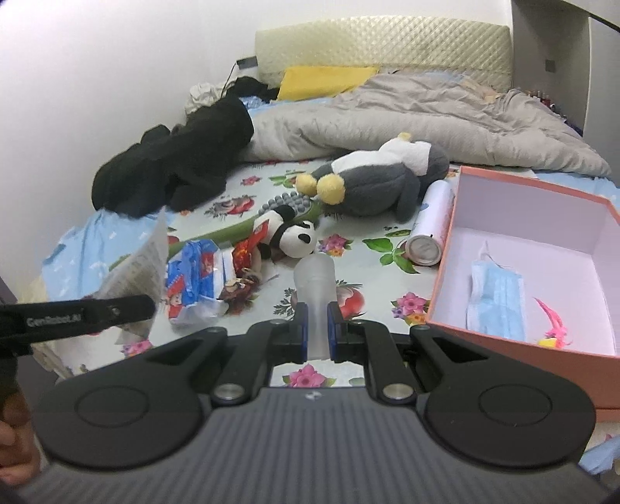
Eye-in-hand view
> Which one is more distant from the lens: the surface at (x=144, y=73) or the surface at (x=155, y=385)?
surface at (x=144, y=73)
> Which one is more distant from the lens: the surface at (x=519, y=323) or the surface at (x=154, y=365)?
surface at (x=519, y=323)
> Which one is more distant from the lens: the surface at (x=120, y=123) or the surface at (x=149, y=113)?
surface at (x=149, y=113)
